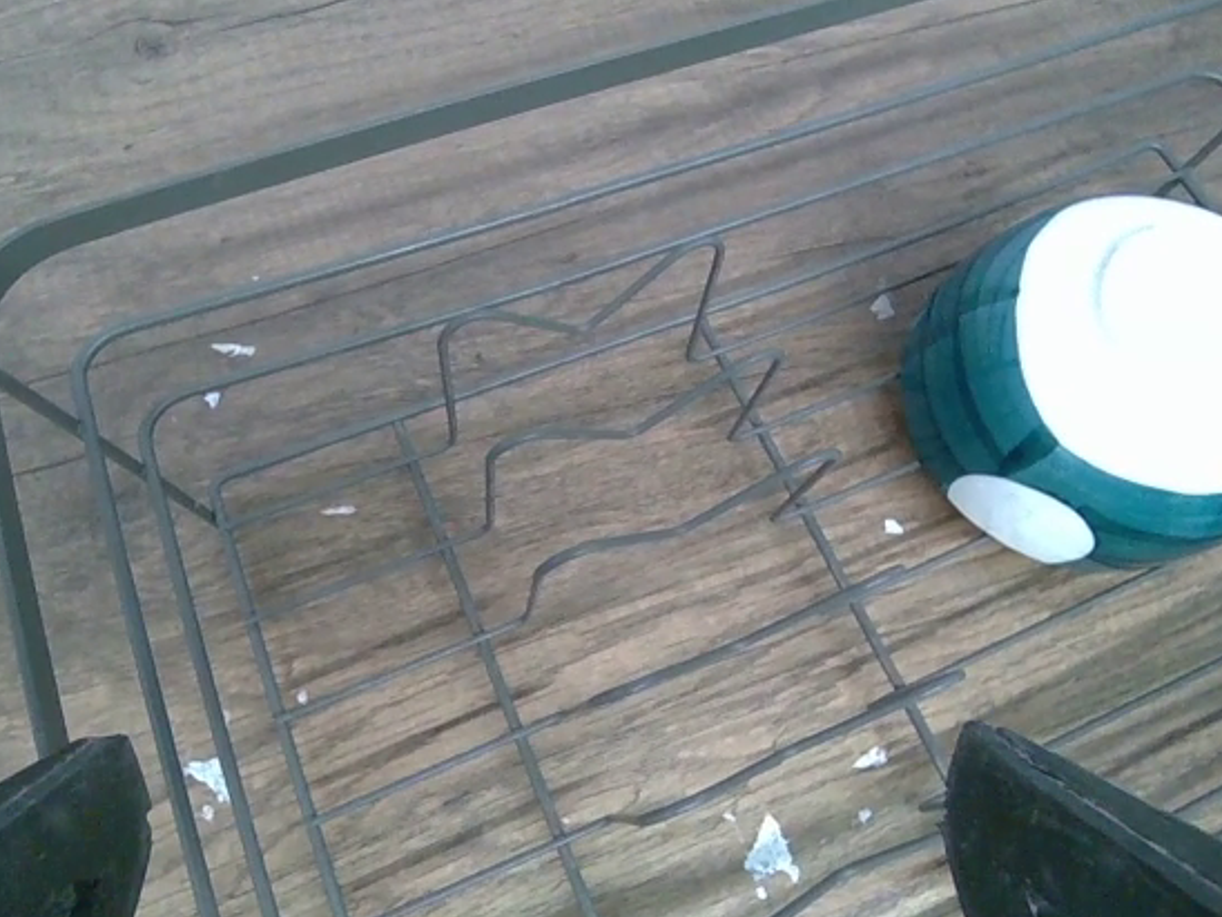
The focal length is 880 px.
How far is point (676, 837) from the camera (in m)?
0.254
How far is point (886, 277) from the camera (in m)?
0.325
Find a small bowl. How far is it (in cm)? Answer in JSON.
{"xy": [1073, 364], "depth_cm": 23.0}
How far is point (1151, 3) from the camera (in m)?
0.381
